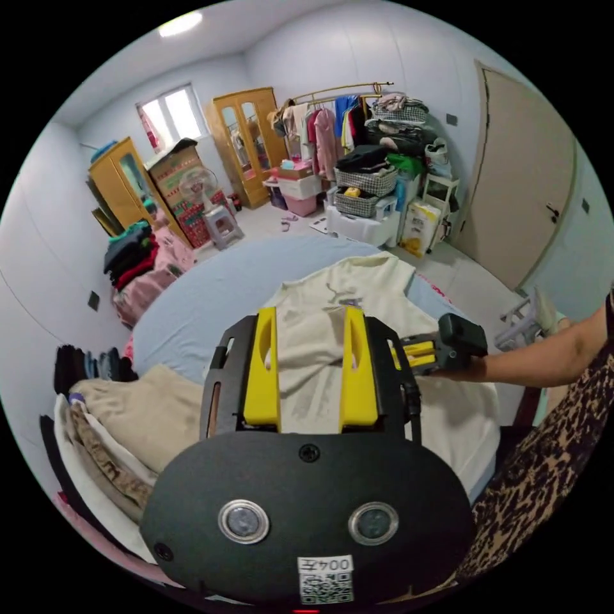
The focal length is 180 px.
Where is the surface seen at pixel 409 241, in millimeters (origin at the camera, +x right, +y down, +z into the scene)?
(1157, -818, 1795)

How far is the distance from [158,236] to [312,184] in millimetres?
2130

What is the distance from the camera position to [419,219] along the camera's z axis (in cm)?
150.9

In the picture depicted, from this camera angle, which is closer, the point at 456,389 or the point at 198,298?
the point at 456,389

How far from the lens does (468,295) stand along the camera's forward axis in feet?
4.830

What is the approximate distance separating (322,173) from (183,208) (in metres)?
2.157

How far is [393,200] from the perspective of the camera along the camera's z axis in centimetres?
132.4

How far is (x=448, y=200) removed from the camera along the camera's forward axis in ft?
4.189

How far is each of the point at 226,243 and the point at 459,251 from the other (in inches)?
132.35

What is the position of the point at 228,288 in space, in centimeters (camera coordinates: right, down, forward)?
(-31.7, -9.4, 66.5)

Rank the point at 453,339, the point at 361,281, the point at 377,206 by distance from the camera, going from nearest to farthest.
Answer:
the point at 453,339, the point at 361,281, the point at 377,206

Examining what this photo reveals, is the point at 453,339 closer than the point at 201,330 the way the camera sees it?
Yes

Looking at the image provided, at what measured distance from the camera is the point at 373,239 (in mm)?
1467

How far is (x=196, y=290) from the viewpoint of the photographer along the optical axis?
0.697 metres

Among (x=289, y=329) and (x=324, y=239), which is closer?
(x=289, y=329)

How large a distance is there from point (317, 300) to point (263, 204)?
3.441 metres

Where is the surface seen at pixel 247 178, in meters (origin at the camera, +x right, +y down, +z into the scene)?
(-1.118, -2.468, 2.669)

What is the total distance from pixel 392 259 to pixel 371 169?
1.128 meters

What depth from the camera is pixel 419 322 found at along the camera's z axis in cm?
46.3

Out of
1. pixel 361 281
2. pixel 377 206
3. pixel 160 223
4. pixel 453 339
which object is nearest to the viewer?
pixel 453 339

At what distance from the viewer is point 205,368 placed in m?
0.491

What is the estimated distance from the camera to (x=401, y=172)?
125.6 cm

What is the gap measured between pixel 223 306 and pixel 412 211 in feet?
6.304
